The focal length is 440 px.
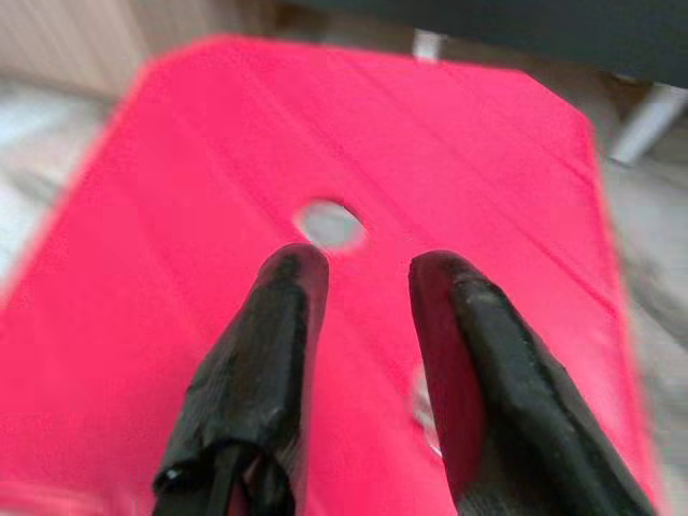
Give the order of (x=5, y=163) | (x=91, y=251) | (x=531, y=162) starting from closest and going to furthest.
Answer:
(x=91, y=251), (x=531, y=162), (x=5, y=163)

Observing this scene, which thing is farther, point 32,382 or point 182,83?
point 182,83

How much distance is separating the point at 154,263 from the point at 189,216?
26 mm

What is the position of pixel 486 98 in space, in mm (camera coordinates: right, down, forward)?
(81, -88, 244)

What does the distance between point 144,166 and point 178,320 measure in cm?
8.5

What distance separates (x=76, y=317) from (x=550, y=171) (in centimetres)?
22.7

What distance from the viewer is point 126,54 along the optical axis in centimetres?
64.7

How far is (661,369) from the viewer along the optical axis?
1.995 feet

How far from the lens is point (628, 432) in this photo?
0.510ft

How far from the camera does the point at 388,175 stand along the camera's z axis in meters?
0.210

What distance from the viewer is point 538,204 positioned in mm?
212

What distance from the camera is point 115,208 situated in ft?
0.629

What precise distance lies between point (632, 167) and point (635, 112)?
136 mm

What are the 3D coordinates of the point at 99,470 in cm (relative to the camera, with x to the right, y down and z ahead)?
(-7.7, 6.9, 13.8)

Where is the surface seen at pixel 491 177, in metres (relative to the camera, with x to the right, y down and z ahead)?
(0.075, -0.038, 0.218)

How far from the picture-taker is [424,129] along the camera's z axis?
228 mm

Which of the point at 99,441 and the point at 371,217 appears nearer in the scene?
the point at 99,441

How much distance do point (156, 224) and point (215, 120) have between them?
0.219 feet

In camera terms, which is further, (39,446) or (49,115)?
(49,115)

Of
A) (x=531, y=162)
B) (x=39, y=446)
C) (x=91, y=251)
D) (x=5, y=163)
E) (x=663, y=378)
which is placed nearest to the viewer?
(x=39, y=446)

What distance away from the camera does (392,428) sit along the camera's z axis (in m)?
0.135

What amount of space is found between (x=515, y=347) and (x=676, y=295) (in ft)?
2.592

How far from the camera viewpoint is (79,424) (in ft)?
0.475
